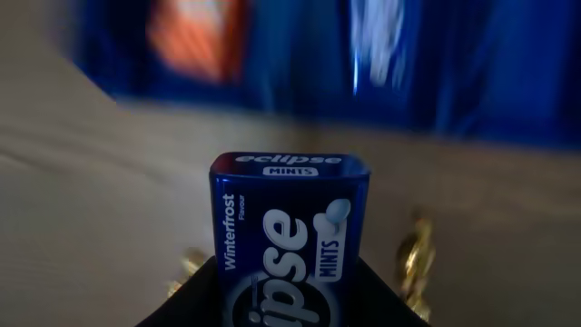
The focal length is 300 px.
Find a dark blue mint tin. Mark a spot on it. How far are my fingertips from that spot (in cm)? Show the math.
Where the fingertips would meet: at (289, 257), depth ~ 9.9 cm
Dark blue mint tin: at (290, 237), depth ~ 7.1 cm
Forward = object depth - fingertip depth = 7.1 - 9.9 = -2.8 cm
Right of the fingertips ~ 0.0 cm
Down from the fingertips ~ -1.4 cm
Total distance = sqrt(forward**2 + right**2 + down**2) = sqrt((-2.8)**2 + 0.0**2 + (-1.4)**2) = 3.1 cm
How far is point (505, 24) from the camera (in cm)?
20.1
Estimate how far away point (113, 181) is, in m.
0.223
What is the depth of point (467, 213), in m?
0.223
